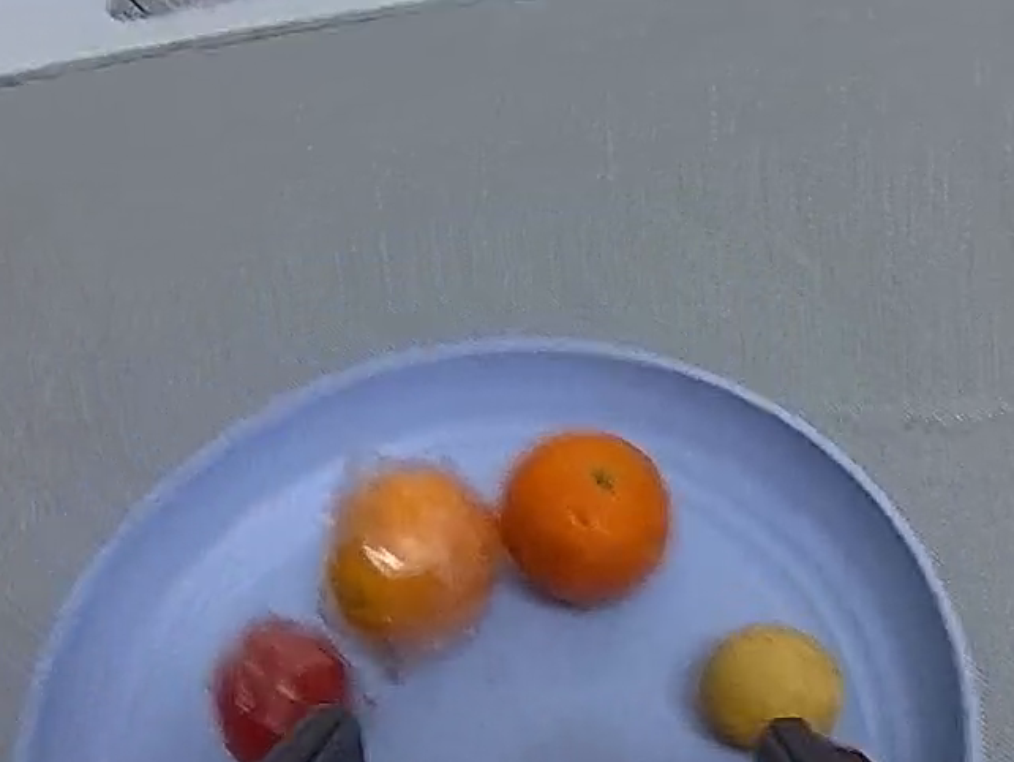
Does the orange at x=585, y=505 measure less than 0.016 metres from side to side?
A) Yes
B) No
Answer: B) No
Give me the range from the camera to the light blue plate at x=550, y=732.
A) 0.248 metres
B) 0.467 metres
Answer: A) 0.248 metres
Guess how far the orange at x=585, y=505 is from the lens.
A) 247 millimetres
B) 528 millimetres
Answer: A) 247 millimetres
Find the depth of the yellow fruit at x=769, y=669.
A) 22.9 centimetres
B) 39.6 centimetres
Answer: A) 22.9 centimetres
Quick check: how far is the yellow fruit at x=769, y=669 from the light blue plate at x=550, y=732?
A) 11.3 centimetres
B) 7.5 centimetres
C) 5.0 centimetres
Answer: C) 5.0 centimetres
